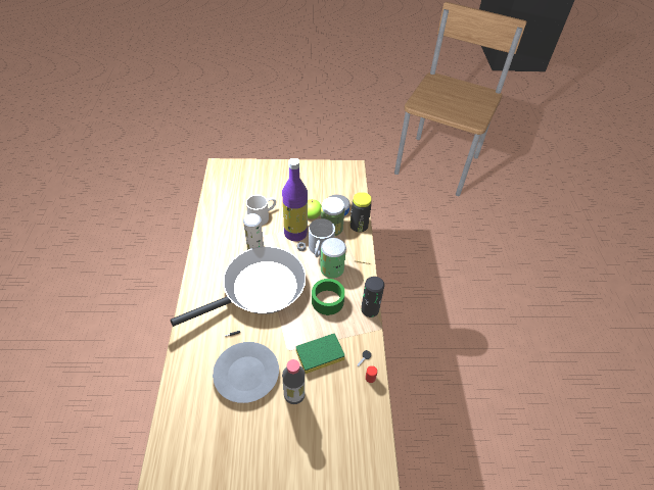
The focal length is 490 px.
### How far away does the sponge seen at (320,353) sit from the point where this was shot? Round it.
Roughly 4 feet

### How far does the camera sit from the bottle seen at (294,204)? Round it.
Roughly 5 feet

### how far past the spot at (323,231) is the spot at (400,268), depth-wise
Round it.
Roughly 3 feet

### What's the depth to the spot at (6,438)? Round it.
Roughly 6 feet

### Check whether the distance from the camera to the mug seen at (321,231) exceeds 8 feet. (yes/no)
No

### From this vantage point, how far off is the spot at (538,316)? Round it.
Roughly 7 feet

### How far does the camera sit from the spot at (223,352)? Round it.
Roughly 4 feet

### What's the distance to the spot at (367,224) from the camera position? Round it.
Roughly 5 feet

